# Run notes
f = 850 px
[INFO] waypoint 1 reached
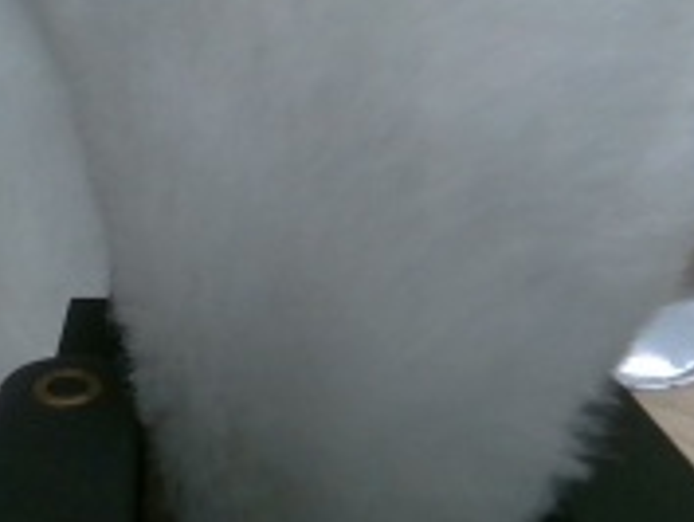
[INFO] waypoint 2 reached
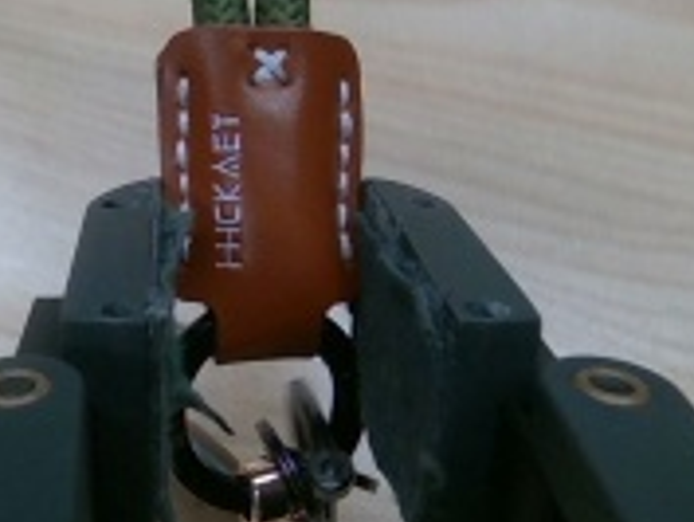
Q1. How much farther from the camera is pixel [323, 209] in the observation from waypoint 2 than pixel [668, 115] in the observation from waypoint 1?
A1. 1.0 in

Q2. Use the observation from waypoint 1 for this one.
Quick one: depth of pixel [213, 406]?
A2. ~3.0 in

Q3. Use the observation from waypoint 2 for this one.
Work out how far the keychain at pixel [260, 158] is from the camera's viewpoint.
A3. ~3.4 in

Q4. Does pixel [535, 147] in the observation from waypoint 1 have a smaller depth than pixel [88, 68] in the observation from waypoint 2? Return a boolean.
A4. true

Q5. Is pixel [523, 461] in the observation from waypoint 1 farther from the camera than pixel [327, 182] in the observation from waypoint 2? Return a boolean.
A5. false

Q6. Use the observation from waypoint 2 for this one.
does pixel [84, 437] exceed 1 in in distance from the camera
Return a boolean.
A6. true

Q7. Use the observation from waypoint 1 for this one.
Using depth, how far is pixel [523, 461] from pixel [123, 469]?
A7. ~1.2 in

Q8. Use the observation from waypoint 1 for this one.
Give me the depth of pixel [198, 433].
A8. ~3.0 in

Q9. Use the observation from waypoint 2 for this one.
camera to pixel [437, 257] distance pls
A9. ~3.4 in

